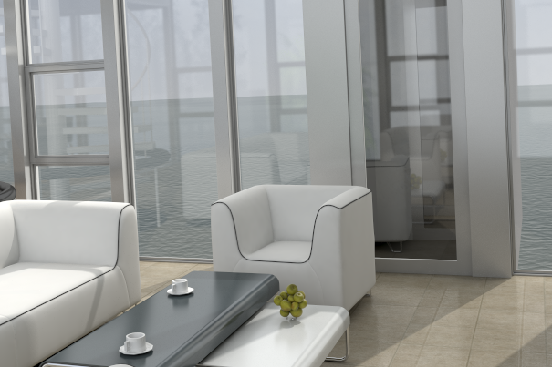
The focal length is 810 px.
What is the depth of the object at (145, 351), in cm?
315.1
